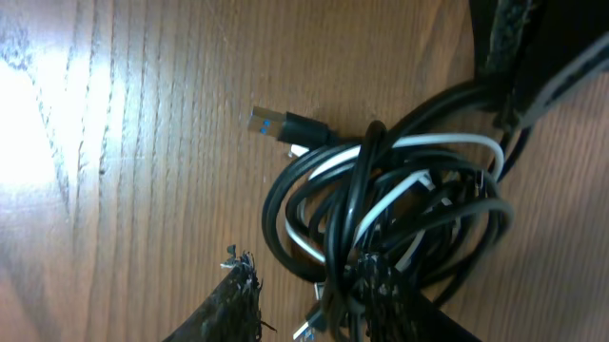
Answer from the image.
Query: I'm curious how wide the black USB plug @ (297, 129) is. Tell me briefly.
Result: About 1.4 centimeters.
Query: I'd like the real length of the black USB plug @ (297, 129), please. Tell me briefly.
Result: Looks like 4.6 centimeters.
